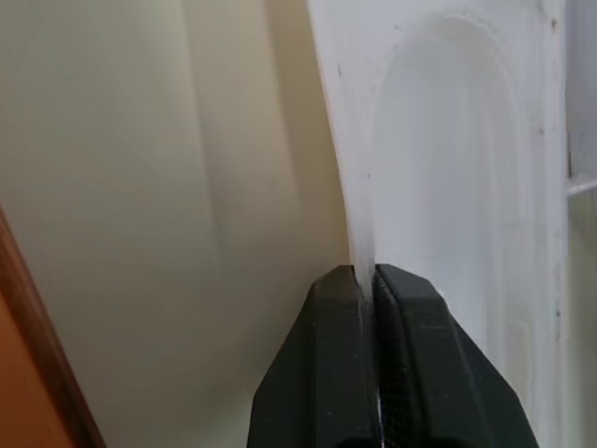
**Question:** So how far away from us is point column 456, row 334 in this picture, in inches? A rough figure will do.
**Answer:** ~3 in.

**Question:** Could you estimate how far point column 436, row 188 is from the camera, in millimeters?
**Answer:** ~126 mm.

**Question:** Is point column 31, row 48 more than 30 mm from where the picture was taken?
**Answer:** Yes.

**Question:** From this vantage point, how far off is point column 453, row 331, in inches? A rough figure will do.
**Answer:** ~3 in.

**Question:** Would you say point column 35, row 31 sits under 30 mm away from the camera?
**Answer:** No.

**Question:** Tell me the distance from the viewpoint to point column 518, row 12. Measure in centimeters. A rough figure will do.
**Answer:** ~14 cm.

